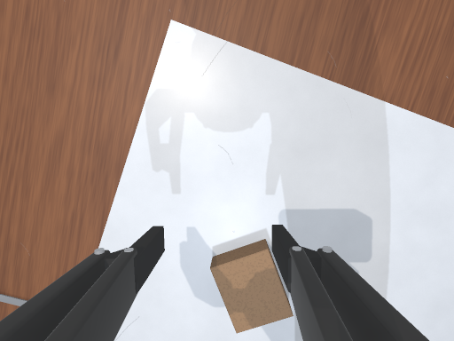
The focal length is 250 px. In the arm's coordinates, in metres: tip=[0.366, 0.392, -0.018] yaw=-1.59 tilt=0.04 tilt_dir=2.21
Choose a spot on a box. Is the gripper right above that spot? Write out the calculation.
Box: pixel (250, 286)
Spot straight below the gripper: (222, 213)
Gap right in the image ≈ 0.025 m
Gap up in the image ≈ -0.058 m
Image right, in the arm's axes = (cos(yaw), sin(yaw)) = (cos(-1.59), sin(-1.59)) = (-0.019, -1.000)
Image up, in the arm's axes = (-sin(yaw), cos(yaw)) = (1.000, -0.019)
Move = gap right * image right + gap up * image up = 0.025 * (-0.019, -1.000) + (-0.058) * (1.000, -0.019) = (-0.058, -0.024) m
Goal = tip + move = (0.366, 0.392) + (-0.058, -0.024) = (0.308, 0.368) m
Length of the move = sqrt((-0.058)^2 + (-0.024)^2) = 0.063 m
Lined up (within 0.02 m)? 0.063 >= 0.02, so no
